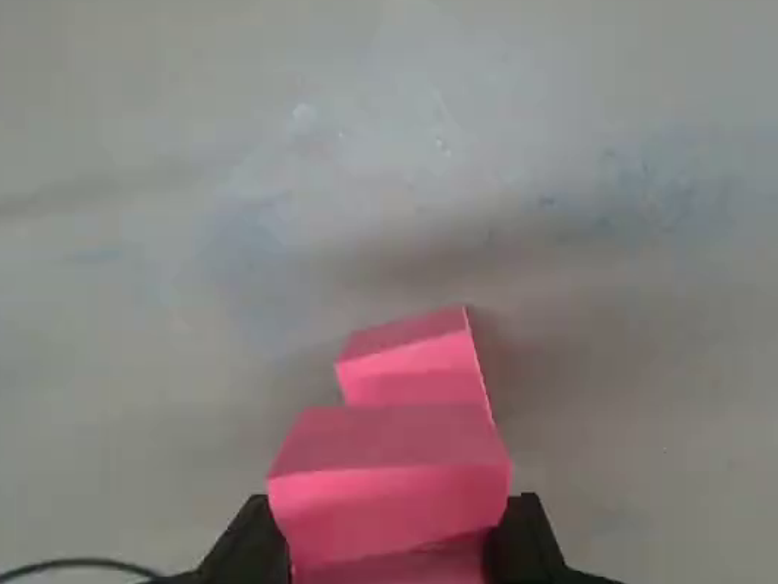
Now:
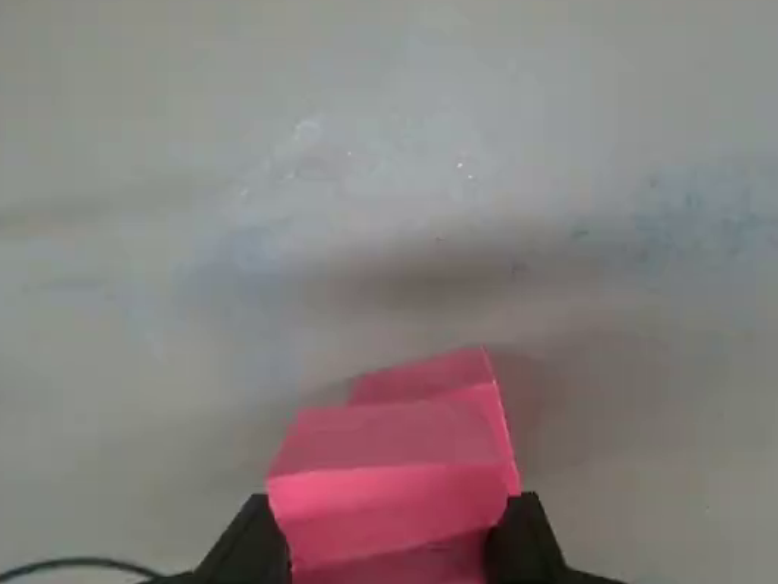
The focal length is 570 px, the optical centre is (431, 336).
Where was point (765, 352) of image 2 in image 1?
[716, 307]
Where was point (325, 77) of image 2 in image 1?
[315, 70]
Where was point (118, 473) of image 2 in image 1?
[144, 428]
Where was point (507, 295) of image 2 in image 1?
[483, 261]
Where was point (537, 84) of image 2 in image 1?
[505, 71]
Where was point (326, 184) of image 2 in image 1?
[320, 166]
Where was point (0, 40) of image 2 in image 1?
[29, 45]
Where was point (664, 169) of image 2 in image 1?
[620, 144]
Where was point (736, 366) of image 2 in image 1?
[690, 320]
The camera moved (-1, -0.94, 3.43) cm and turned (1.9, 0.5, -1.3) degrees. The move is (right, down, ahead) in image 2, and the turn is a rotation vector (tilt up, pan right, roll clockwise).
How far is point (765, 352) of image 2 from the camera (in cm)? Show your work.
Same point in image 1: (716, 307)
Lens distortion: small
Without the rotation = (716, 307) rotated by (-1.9, -0.5, 1.3) degrees = (710, 332)
Shift in x = 710 − 765 = -55 px
Pixels from centre = 710 − 431 = 279 px
Depth = (focal length × move right − pixels from centre × move ahead) / shift = (570 × (-1) − 279 × 3.43) / (-55) = (-570 − 956.97) / (-55) = -1526.97 / (-55) = 27.8 cm
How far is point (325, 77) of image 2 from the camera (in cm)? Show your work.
Same point in image 1: (315, 70)
Lens distortion: small
Without the rotation = (315, 70) rotated by (-1.9, -0.5, 1.3) degrees = (317, 90)
Shift in y = 90 − 77 = 13 px
Pixels from centre = 90 − 336 = -246 px
Depth = (focal length × move down − pixels from centre × move ahead) / shift = (570 × (-0.94) − (-246) × 3.43) / 13 = (-535.8 − (-843.78)) / 13 = 307.98 / 13 = 23.7 cm
